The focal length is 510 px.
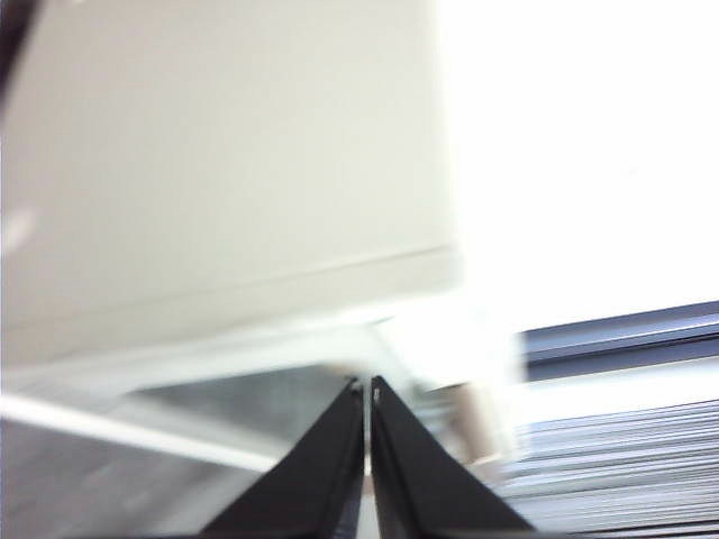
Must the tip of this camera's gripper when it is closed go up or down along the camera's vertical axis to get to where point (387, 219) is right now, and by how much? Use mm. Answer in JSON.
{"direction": "up", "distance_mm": 42}

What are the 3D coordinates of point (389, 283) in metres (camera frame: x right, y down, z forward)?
(0.005, 0.003, 0.123)

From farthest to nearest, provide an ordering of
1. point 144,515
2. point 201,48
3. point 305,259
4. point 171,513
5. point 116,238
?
point 171,513 > point 144,515 > point 201,48 > point 116,238 > point 305,259

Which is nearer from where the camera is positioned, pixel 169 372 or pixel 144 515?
pixel 169 372

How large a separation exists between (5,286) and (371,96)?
0.126 metres

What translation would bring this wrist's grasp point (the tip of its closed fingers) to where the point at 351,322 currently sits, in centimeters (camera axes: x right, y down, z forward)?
(-0.5, -1.6, 0.7)

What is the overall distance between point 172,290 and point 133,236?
0.026 m

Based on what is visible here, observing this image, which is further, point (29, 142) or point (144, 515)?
point (144, 515)

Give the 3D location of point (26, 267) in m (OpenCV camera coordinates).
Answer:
(-0.106, -0.001, 0.159)

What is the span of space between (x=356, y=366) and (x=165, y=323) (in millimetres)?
59

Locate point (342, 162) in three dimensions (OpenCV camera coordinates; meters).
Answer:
(-0.007, -0.030, 0.140)

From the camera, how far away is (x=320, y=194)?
13.8cm

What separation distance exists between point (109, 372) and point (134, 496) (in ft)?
0.537

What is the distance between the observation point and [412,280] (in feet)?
0.399

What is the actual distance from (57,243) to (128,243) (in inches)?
1.08

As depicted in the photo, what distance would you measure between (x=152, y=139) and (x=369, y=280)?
0.311 ft

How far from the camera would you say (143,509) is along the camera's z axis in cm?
28.0

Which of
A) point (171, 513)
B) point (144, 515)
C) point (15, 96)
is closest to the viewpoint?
point (15, 96)

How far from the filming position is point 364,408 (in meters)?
0.104

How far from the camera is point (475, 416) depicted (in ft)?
0.602

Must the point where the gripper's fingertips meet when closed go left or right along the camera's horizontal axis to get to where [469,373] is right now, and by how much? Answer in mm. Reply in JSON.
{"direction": "right", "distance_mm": 34}

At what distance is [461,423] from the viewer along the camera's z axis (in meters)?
0.182

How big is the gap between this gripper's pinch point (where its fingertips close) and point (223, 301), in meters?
0.045

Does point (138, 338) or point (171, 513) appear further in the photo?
point (171, 513)

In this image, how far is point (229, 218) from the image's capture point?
0.471 ft

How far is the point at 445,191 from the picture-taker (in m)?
0.127

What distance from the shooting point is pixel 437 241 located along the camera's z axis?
122 millimetres
